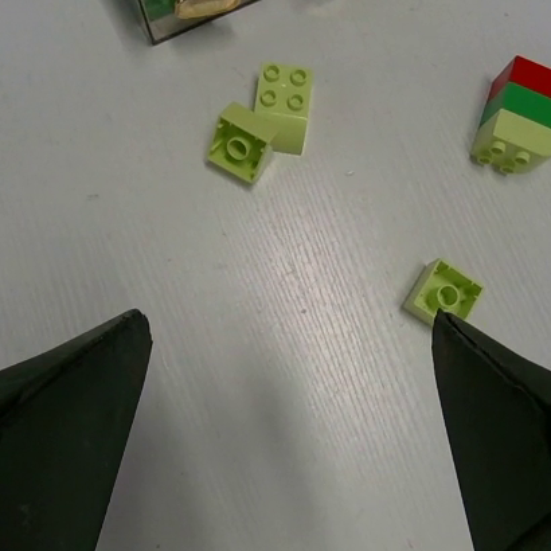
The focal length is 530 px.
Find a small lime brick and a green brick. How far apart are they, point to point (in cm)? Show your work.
Small lime brick: pixel (441, 288), depth ≈ 30.0 cm
Green brick: pixel (282, 97), depth ≈ 30.9 cm
Gap across the image ≈ 14.4 cm
Depth gap = 30.9 - 30.0 = 0.9 cm
Straight-line distance = sqrt(gap across the image^2 + depth gap^2) = sqrt(14.4^2 + 0.9^2) = 14.4 cm
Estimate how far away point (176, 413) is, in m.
0.289
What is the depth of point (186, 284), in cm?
30.2
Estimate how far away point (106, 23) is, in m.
0.324
